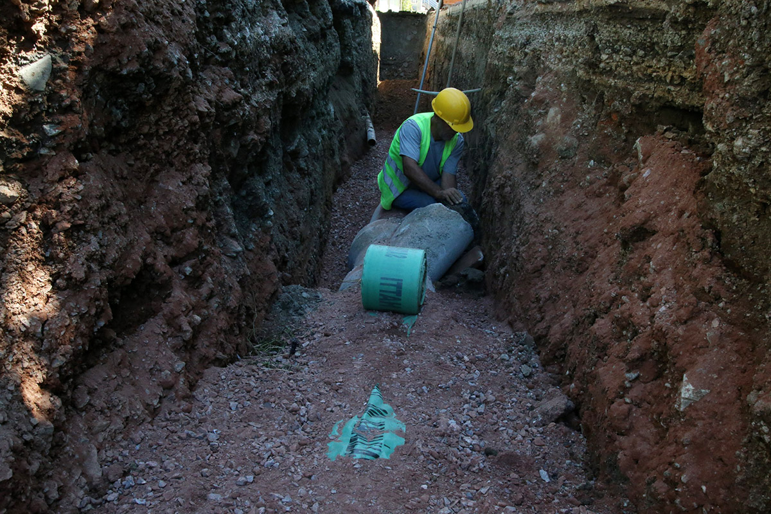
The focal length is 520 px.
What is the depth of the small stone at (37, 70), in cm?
197.5
